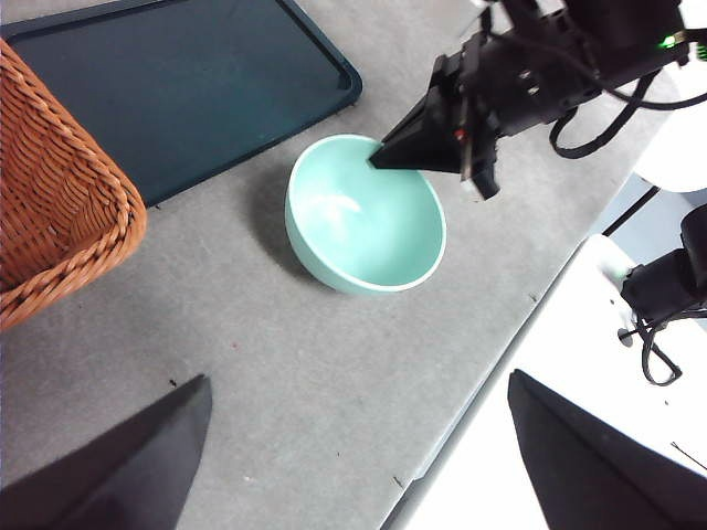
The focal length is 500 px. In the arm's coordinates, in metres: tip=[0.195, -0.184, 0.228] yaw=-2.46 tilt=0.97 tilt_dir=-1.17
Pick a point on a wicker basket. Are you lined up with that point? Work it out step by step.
Wicker basket: pixel (72, 212)
Going straight down, the gripper lands at: (230, 499)
Error right in the picture ≈ -0.116 m
Error up in the picture ≈ 0.142 m
Picture right, in the arm's axes = (cos(yaw), sin(yaw)) = (cos(-2.46), sin(-2.46)) = (-0.777, -0.630)
Picture up, in the arm's axes = (-sin(yaw), cos(yaw)) = (0.630, -0.777)
Move = error right × picture right + error up × picture up = -0.116 × (-0.777, -0.630) + 0.142 × (0.630, -0.777) = (0.180, -0.037) m
Target = tip + move = (0.195, -0.184) + (0.180, -0.037) = (0.375, -0.221) m
Distance to move = √(0.180² + (-0.037)²) = 0.184 m
Lined up (within 0.02 m)? 0.184 ≥ 0.02, so no
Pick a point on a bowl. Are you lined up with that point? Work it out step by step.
Bowl: pixel (367, 229)
Going straight down, the gripper lands at: (230, 499)
Error right in the picture ≈ 0.082 m
Error up in the picture ≈ 0.205 m
Picture right, in the arm's axes = (cos(yaw), sin(yaw)) = (cos(-2.46), sin(-2.46)) = (-0.777, -0.630)
Picture up, in the arm's axes = (-sin(yaw), cos(yaw)) = (0.630, -0.777)
Move = error right × picture right + error up × picture up = 0.082 × (-0.777, -0.630) + 0.205 × (0.630, -0.777) = (0.065, -0.211) m
Target = tip + move = (0.195, -0.184) + (0.065, -0.211) = (0.260, -0.395) m
Distance to move = √(0.065² + (-0.211)²) = 0.221 m
Lined up (within 0.02 m)? 0.221 ≥ 0.02, so no
